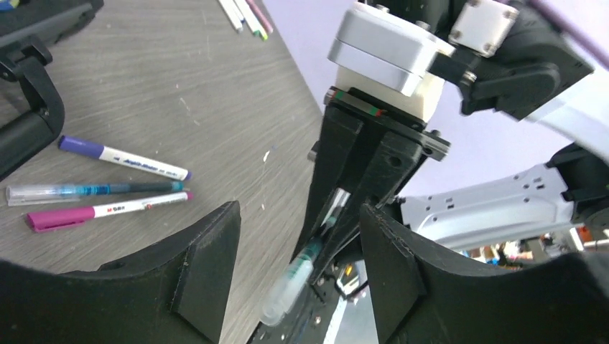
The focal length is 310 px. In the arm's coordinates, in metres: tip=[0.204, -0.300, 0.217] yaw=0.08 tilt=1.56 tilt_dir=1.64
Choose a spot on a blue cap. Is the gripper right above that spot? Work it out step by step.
Blue cap: at (75, 145)
Spot straight below the gripper: (101, 294)
Gap right in the picture ≈ -0.071 m
Gap up in the picture ≈ 0.103 m
Picture right, in the arm's axes = (cos(yaw), sin(yaw)) = (cos(0.08), sin(0.08)) = (0.997, 0.080)
Picture up, in the arm's axes = (-sin(yaw), cos(yaw)) = (-0.080, 0.997)
Move = gap right × picture right + gap up × picture up = -0.071 × (0.997, 0.080) + 0.103 × (-0.080, 0.997) = (-0.079, 0.097) m
New position = tip + move = (0.204, -0.300) + (-0.079, 0.097) = (0.125, -0.203) m
Length of the move = √((-0.079)² + 0.097²) = 0.125 m
Lined up (within 0.02 m)? 0.125 ≥ 0.02, so no
